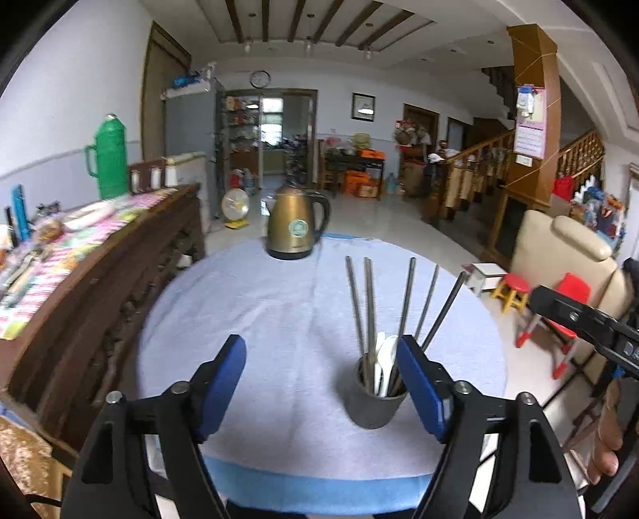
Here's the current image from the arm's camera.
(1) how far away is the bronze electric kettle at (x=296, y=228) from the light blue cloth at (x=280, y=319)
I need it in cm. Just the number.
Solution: 30.8
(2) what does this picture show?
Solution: it's a wide-angle view of a home's dining area, with gripper jaws in front of a round table that has a kettle and a cup of utensils on it.
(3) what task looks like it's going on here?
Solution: a gripper seems to be reaching toward the cup of chopsticks and spoons on the table, though the exact goal isn't clear.
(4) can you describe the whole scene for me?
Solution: a round table with a pale cloth stands in a roomy home, holding a kettle and a cup of chopsticks and spoons, with gripper jaws reaching in from the bottom. a carved wooden sideboard with a green jug on it is on the left, and a staircase, a cream armchair and small red seats are on the right. a doorway at the back leads to another room with shelves.
